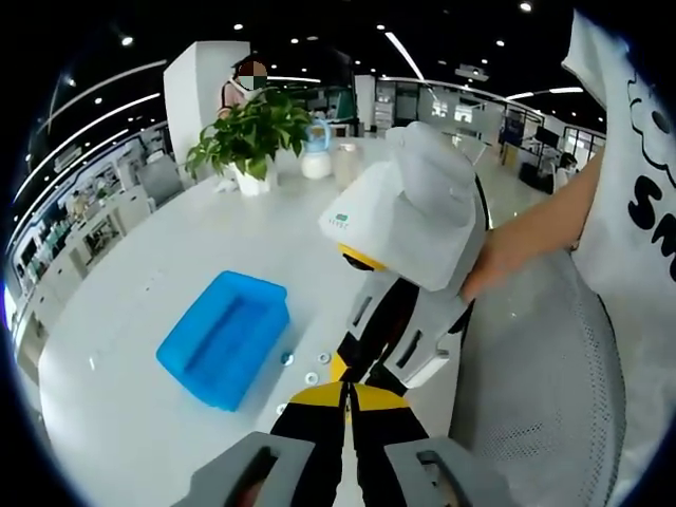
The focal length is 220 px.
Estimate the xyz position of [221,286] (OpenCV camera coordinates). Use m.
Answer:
(-0.191, 0.019, 0.292)

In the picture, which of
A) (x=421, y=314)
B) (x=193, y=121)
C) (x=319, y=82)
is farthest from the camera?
(x=319, y=82)

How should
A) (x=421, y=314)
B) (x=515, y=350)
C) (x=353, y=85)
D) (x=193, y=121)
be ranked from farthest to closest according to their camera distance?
(x=193, y=121)
(x=353, y=85)
(x=515, y=350)
(x=421, y=314)

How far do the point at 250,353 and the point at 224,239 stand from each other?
1.147 ft

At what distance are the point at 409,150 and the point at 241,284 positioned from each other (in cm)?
29.5

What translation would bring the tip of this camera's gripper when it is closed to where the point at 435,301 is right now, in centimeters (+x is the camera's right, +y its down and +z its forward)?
(4.8, -4.2, 1.2)

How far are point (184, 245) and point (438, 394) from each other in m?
0.619

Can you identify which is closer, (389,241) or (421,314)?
(389,241)

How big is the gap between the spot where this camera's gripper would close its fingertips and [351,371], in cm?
5.4

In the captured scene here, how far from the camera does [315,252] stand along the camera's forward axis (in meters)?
0.409

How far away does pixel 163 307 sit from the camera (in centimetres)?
31.0

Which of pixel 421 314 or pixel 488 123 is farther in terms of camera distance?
pixel 488 123

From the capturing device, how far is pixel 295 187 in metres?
0.663

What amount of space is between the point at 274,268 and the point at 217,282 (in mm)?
114

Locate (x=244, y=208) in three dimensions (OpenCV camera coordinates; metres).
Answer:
(-0.306, -0.188, 0.575)

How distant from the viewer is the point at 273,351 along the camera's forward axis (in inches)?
10.36

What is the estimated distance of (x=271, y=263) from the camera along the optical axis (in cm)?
39.1

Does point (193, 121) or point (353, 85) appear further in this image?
point (193, 121)

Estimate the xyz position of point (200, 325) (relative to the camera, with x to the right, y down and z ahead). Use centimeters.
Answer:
(-21.0, 7.2, 25.5)

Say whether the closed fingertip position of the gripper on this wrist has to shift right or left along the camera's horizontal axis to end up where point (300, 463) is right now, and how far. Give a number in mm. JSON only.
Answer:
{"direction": "left", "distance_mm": 18}

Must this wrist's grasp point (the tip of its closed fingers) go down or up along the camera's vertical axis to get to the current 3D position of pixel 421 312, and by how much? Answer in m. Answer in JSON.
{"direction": "up", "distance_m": 0.035}

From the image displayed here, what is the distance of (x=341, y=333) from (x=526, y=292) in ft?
1.116

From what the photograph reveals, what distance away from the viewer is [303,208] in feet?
1.790

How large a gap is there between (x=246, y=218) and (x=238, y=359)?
1.421 feet

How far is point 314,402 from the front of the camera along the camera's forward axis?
0.082 metres

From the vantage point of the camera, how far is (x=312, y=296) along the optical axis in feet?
1.090

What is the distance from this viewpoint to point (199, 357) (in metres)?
0.242
